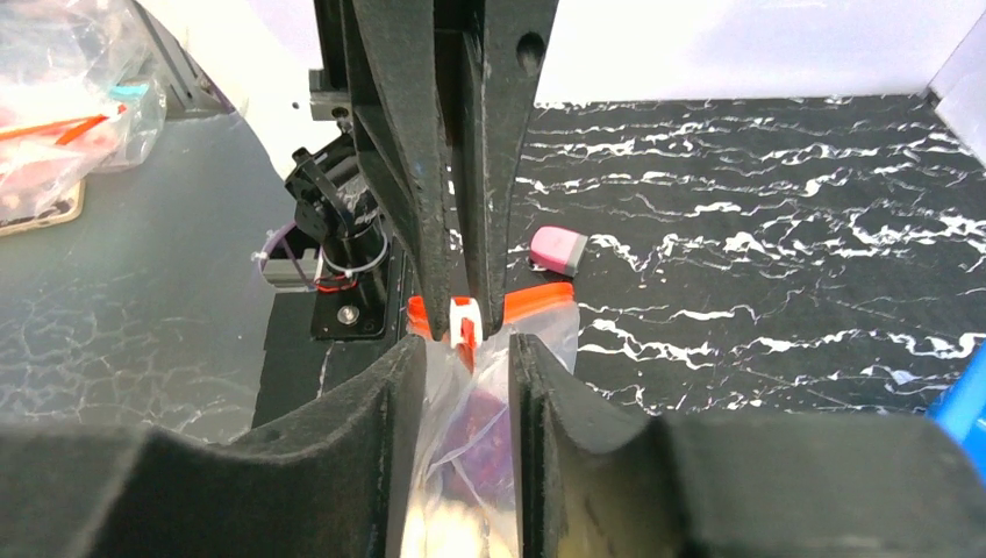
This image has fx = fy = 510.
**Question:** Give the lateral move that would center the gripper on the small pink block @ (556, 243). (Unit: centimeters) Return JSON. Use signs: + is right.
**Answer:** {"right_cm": 7.6}

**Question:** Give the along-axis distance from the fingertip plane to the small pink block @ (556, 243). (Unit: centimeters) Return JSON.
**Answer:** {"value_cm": 27.4}

